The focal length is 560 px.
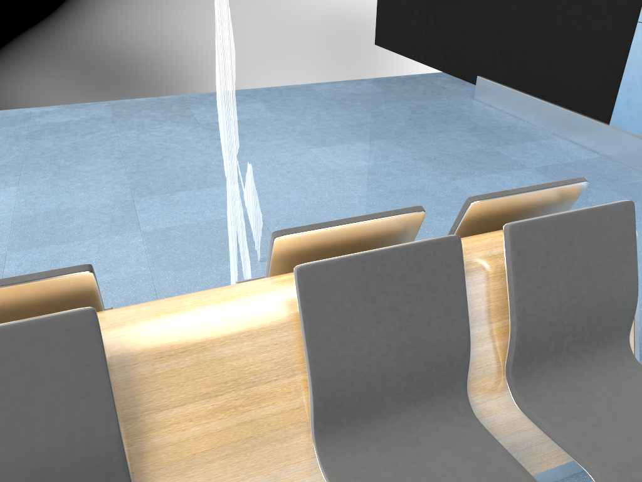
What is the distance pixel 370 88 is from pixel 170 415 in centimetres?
559

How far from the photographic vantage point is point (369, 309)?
1.48 meters

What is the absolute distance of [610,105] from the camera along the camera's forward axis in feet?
16.1

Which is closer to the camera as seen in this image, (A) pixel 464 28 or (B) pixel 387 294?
(B) pixel 387 294

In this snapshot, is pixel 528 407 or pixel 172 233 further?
pixel 172 233

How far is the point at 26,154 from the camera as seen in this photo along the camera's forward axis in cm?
449

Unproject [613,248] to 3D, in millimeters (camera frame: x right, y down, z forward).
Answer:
(924, 23, 1756)

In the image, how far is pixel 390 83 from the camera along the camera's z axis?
21.7ft

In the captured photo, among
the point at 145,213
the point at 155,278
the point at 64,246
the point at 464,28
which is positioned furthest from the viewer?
the point at 464,28

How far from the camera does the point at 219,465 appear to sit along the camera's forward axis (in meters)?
1.46

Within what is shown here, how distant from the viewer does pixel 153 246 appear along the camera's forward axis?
10.6 ft

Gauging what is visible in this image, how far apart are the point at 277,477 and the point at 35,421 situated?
0.64m

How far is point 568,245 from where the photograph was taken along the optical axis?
1693 mm

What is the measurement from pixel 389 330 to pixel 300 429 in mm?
367

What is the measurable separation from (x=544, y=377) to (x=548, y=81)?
4559 mm

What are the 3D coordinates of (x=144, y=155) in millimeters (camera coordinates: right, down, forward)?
(-1430, -693, 4505)

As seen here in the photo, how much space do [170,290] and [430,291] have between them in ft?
5.61

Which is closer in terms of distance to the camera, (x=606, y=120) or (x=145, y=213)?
(x=145, y=213)

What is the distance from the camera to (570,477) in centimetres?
191

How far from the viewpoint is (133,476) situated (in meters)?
1.38

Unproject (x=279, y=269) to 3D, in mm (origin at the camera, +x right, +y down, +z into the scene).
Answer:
(-125, 86, 1672)

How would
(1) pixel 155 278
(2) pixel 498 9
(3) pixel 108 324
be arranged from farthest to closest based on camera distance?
(2) pixel 498 9 → (1) pixel 155 278 → (3) pixel 108 324

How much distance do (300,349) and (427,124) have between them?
4.18 metres
